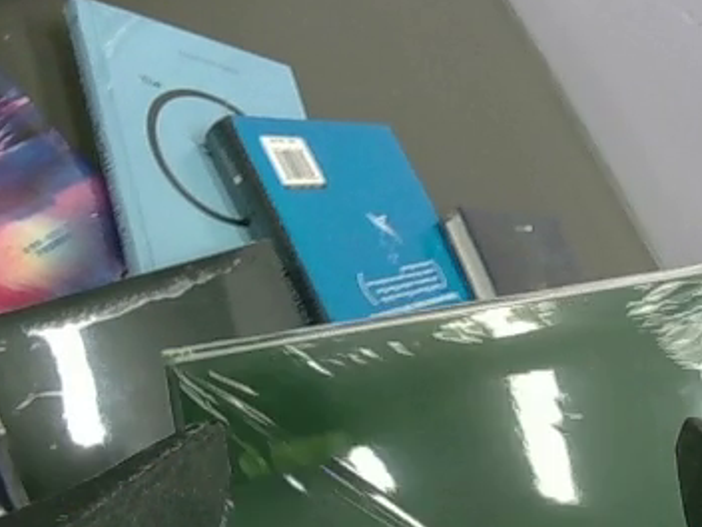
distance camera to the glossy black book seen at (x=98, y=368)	318 millimetres
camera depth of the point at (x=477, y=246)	516 millimetres
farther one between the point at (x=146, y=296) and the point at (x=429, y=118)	the point at (x=429, y=118)
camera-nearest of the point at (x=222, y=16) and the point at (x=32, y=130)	the point at (x=32, y=130)
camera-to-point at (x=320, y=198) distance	454 millimetres
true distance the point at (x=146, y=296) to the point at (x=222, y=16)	270 millimetres
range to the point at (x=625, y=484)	198 millimetres
